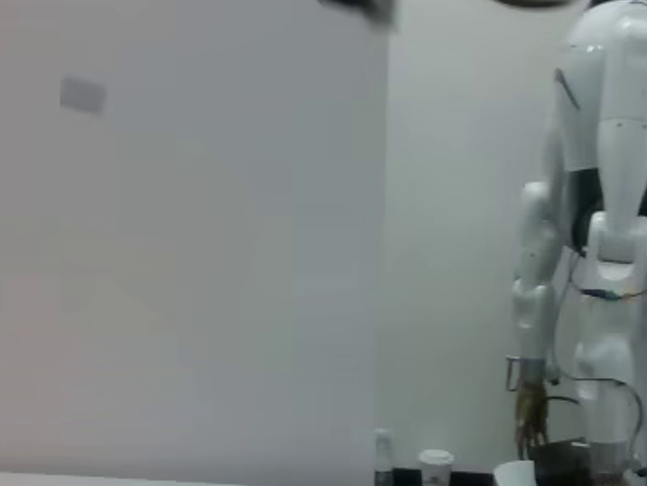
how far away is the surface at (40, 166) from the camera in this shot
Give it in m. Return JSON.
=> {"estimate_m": 0.75}
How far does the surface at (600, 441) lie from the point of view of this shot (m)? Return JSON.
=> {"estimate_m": 1.82}
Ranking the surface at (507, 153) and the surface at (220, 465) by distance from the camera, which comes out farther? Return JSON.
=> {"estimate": "surface at (507, 153)"}
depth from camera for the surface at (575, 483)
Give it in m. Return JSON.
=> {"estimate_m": 2.02}
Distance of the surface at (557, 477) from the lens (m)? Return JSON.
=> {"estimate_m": 2.05}
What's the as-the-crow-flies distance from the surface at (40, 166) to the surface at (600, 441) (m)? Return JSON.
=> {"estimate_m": 1.30}
